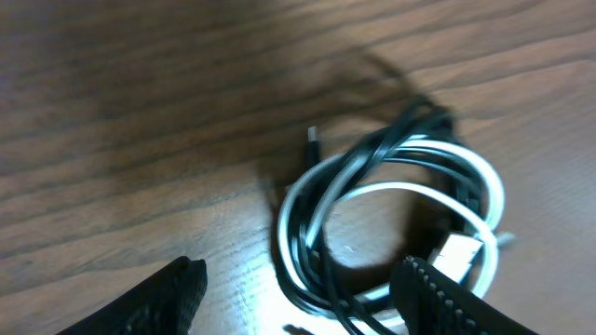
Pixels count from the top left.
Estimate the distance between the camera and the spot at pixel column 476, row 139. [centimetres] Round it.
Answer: approx. 17 centimetres
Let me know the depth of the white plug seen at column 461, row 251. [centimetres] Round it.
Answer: approx. 14 centimetres
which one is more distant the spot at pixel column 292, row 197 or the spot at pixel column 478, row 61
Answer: the spot at pixel column 478, row 61
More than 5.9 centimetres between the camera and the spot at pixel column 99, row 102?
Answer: yes
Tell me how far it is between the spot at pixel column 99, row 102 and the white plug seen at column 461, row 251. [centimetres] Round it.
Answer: approx. 17 centimetres
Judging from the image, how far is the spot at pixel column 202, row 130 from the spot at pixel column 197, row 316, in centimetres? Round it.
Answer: approx. 9 centimetres
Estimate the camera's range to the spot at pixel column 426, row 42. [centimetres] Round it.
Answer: approx. 15 centimetres
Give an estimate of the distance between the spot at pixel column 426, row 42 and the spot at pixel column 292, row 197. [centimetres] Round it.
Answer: approx. 11 centimetres
